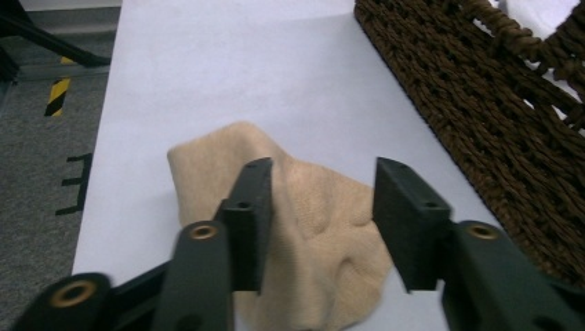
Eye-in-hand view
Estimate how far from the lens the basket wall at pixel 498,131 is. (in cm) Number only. 14.8
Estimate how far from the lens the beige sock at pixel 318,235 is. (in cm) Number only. 14.6
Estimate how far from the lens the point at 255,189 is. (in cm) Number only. 8.1
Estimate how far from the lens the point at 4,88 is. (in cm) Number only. 105.7
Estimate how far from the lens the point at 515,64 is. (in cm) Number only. 13.4
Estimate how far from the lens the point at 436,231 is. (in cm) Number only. 7.2
